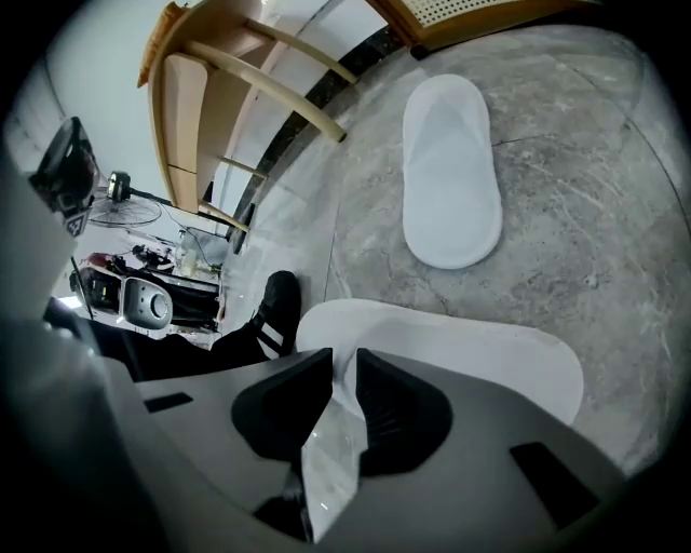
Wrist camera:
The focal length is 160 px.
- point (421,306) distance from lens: 14 cm
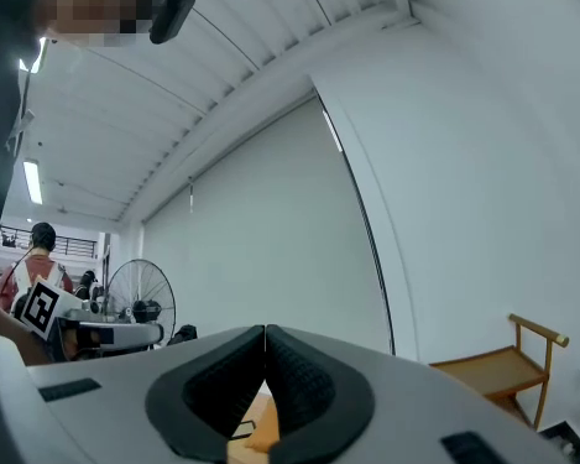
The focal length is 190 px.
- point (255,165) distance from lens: 154 cm
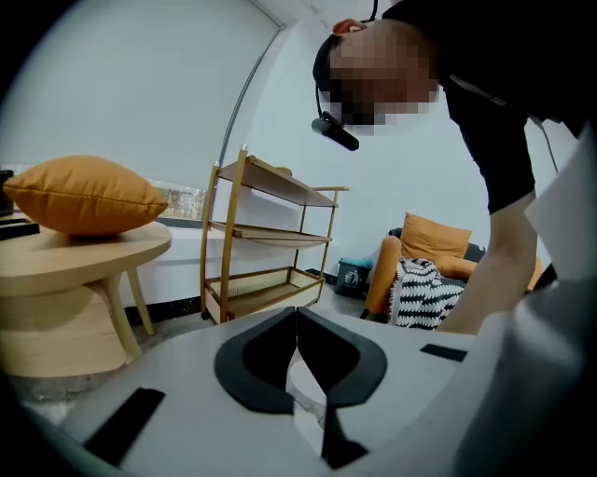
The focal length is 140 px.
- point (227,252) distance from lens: 38 cm
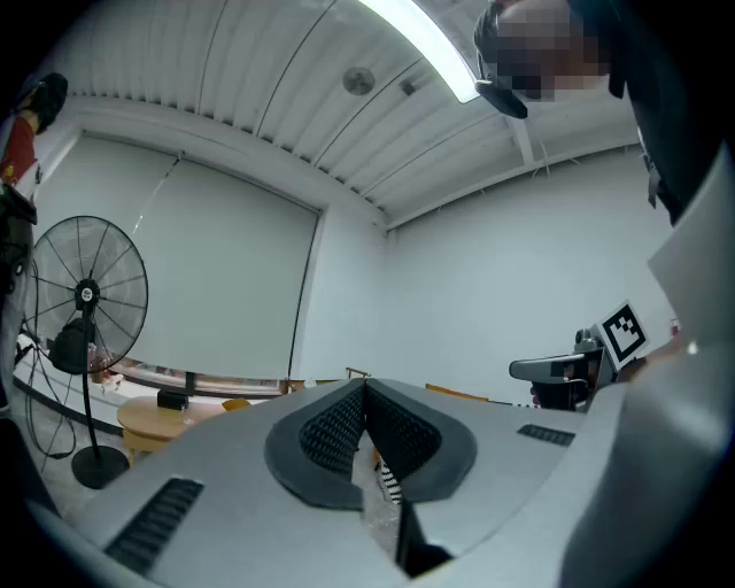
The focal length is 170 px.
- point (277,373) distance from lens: 146 cm
